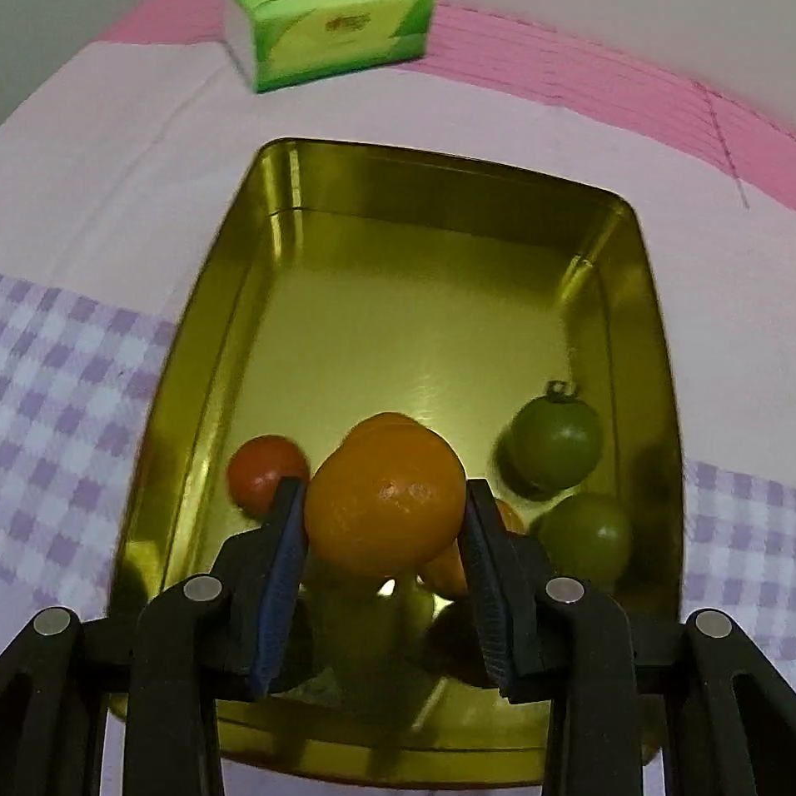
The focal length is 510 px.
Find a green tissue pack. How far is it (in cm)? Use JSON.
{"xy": [328, 17], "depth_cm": 27.6}
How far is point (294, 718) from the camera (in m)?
0.147
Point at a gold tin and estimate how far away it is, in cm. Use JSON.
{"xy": [427, 292], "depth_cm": 23.3}
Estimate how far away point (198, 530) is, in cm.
17.6
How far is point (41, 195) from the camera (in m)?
0.255
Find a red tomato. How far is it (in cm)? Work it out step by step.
Pixel: (265, 469)
Opposite edges: (230, 499), (296, 445)
Size in pixels = √((296 − 230)² + (499 − 445)²) = 85 px
True size ≈ 2.9 cm
Depth = focal length × true size / size in pixels = 510 × 2.9 / 85 = 17.4 cm
